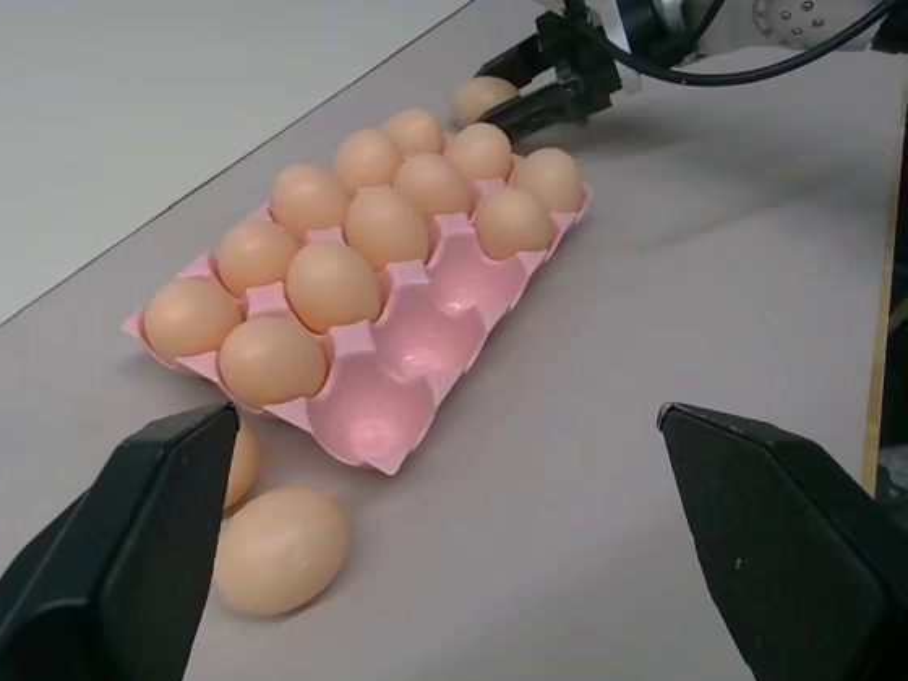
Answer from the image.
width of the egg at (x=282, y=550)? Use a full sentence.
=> For the egg at (x=282, y=550), the width is 1.9 in.
